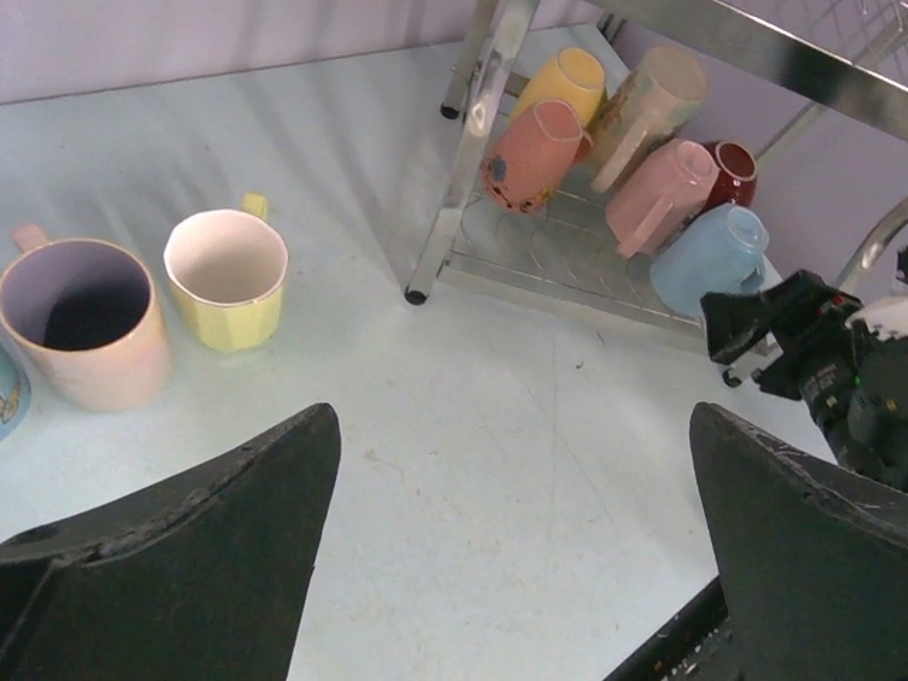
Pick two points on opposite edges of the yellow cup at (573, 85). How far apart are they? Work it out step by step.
Real size ≈ 7.8 cm
Endpoints: (528, 82), (603, 88)
Apparent size = √((603 − 528)² + (88 − 82)²) = 75 px
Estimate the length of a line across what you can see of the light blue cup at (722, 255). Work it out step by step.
Real size ≈ 12.3 cm
Endpoints: (656, 289), (766, 234)
Apparent size = √((766 − 656)² + (289 − 234)²) = 123 px
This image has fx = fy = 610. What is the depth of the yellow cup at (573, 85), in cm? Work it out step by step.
Depth = focal length × real size / apparent size = 610 × 7.8 / 75 = 63.4 cm
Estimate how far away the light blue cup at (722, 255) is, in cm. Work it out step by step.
Depth = focal length × real size / apparent size = 610 × 12.3 / 123 = 61.0 cm
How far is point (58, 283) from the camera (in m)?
0.423
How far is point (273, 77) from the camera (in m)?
0.660
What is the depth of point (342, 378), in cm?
55.0
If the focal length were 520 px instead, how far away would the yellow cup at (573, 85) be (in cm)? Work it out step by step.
Depth = focal length × real size / apparent size = 520 × 7.8 / 75 = 54.1 cm
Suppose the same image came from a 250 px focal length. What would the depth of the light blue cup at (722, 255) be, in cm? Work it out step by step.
Depth = focal length × real size / apparent size = 250 × 12.3 / 123 = 25.0 cm
